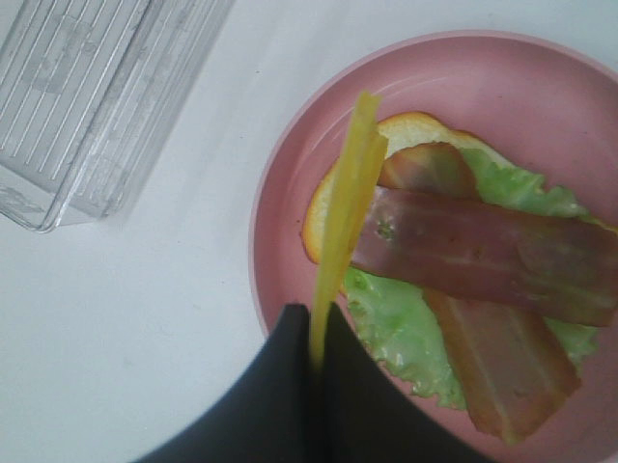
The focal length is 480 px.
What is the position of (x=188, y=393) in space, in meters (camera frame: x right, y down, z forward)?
(-0.067, 0.100, 0.271)

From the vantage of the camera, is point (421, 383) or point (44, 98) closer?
point (421, 383)

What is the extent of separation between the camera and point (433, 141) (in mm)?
228

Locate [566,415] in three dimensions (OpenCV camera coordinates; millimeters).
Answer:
(119, 93, 225)

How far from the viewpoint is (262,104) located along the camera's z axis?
0.882 feet

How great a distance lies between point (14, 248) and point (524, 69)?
0.993ft

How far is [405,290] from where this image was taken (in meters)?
0.222

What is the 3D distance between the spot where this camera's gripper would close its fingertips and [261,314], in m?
0.116

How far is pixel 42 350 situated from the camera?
0.290m

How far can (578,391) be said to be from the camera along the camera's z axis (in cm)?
22.7

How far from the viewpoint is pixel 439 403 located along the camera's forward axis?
218 mm

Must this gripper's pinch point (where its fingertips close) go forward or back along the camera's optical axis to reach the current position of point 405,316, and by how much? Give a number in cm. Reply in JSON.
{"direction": "forward", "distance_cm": 10.1}

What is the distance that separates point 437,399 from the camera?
218mm

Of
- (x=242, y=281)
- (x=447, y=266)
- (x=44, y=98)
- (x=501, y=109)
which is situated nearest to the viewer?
(x=447, y=266)

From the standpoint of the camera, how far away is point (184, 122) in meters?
0.277

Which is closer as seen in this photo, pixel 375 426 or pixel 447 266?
pixel 375 426

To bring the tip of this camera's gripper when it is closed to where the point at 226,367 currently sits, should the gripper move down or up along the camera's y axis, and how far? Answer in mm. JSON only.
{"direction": "down", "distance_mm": 54}

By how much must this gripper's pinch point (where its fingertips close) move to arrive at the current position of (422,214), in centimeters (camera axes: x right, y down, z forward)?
(5.1, -3.1, 10.0)

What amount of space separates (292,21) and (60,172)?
16.3 cm

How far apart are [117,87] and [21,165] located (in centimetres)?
10.8

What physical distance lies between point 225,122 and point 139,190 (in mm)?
64

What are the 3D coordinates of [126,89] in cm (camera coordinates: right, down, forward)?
(-9.2, -6.3, 24.5)

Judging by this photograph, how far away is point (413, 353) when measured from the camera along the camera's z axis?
220 millimetres

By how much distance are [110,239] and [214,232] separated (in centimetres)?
6.4

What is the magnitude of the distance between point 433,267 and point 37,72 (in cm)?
25.8

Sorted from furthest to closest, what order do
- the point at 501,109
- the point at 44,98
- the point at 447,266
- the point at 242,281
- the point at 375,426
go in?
1. the point at 44,98
2. the point at 242,281
3. the point at 501,109
4. the point at 447,266
5. the point at 375,426
